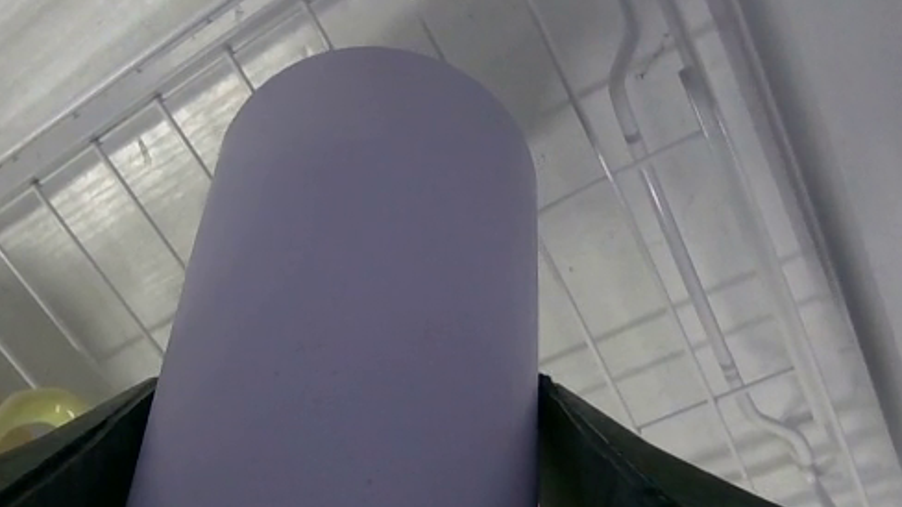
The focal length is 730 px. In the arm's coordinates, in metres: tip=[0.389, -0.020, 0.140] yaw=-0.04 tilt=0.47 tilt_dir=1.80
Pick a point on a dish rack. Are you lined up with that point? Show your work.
Dish rack: at (629, 74)
Where the gripper would land: (350, 398)
Offset right in the picture: about 0.070 m
Offset up in the picture: about 0.051 m
Picture right, in the arm's axes = (cos(yaw), sin(yaw)) = (cos(-0.04), sin(-0.04)) = (0.999, -0.040)
Picture up, in the arm's axes = (-sin(yaw), cos(yaw)) = (0.040, 0.999)
Move = offset right * picture right + offset up * picture up = 0.070 * (0.999, -0.040) + 0.051 * (0.040, 0.999) = (0.072, 0.048) m
Target = tip + move = (0.389, -0.020) + (0.072, 0.048) = (0.461, 0.028) m
Length of the move = sqrt(0.072^2 + 0.048^2) = 0.087 m
Lined up (within 0.02 m)? 0.087 >= 0.02, so no
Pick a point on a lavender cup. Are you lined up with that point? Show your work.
Lavender cup: at (335, 311)
Where the gripper would land: (350, 398)
Offset right in the picture: about 0.003 m
Offset up in the picture: about 0.031 m
Picture right, in the arm's axes = (cos(yaw), sin(yaw)) = (cos(-0.04), sin(-0.04)) = (0.999, -0.040)
Picture up, in the arm's axes = (-sin(yaw), cos(yaw)) = (0.040, 0.999)
Move = offset right * picture right + offset up * picture up = 0.003 * (0.999, -0.040) + 0.031 * (0.040, 0.999) = (0.004, 0.031) m
Target = tip + move = (0.389, -0.020) + (0.004, 0.031) = (0.393, 0.011) m
Length of the move = sqrt(0.004^2 + 0.031^2) = 0.031 m
Lined up (within 0.02 m)? 0.031 >= 0.02, so no
